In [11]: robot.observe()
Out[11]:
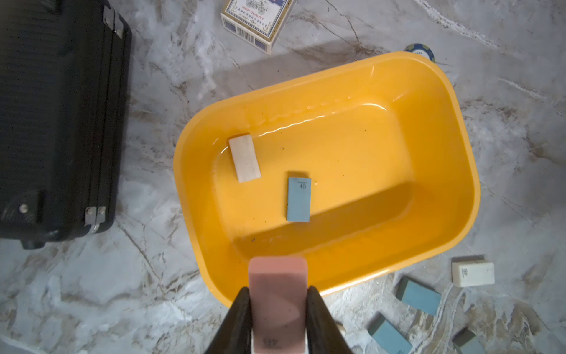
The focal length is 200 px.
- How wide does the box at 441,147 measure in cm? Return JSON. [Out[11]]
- {"result_cm": 16.3}
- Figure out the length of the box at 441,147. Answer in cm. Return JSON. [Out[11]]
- {"result_cm": 23.8}
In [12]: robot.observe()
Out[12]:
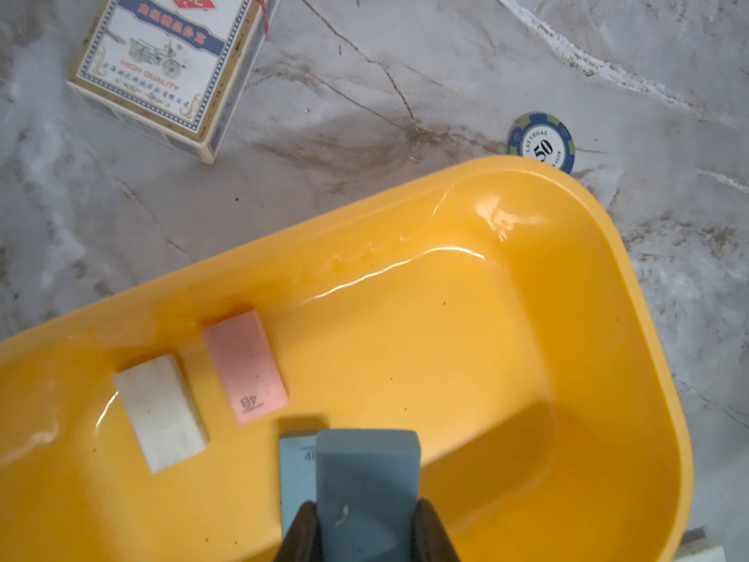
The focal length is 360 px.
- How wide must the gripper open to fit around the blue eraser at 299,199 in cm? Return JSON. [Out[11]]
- {"result_cm": 2.5}
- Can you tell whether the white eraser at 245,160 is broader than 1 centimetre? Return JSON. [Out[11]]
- {"result": true}
